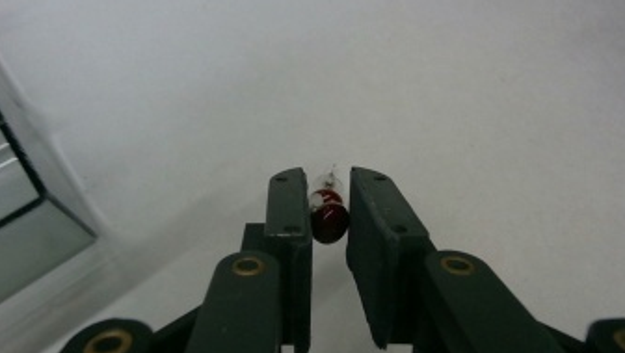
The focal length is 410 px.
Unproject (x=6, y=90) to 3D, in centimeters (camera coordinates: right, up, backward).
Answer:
(-11.7, 3.3, -14.7)

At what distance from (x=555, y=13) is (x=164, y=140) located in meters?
0.198

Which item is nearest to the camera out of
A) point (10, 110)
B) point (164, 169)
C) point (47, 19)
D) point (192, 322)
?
point (192, 322)

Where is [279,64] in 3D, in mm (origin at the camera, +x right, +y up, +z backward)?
(-14, 48, -171)

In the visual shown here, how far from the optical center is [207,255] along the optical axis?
0.133 m

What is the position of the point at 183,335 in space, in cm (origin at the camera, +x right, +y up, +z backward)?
(-2.1, -2.6, -6.4)

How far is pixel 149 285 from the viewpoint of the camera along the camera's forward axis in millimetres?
126

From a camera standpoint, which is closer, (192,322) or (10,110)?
(192,322)

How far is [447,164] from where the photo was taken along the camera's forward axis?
159 mm

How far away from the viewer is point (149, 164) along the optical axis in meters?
0.144

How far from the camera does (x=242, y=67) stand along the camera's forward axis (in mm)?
168

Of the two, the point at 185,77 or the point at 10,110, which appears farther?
the point at 185,77

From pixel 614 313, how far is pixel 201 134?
0.517ft

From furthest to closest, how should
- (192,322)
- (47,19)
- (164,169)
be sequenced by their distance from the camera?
(47,19)
(164,169)
(192,322)

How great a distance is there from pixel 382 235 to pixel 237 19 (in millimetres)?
139

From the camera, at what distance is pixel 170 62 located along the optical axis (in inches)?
6.51

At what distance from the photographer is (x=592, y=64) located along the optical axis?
0.193 m

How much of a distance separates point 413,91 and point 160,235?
0.380 ft

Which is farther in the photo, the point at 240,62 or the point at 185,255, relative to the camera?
the point at 240,62

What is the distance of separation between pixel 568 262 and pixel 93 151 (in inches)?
6.90

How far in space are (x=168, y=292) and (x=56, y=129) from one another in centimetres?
7.7

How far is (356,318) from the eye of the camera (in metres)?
0.130

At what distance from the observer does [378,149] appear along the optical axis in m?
0.158
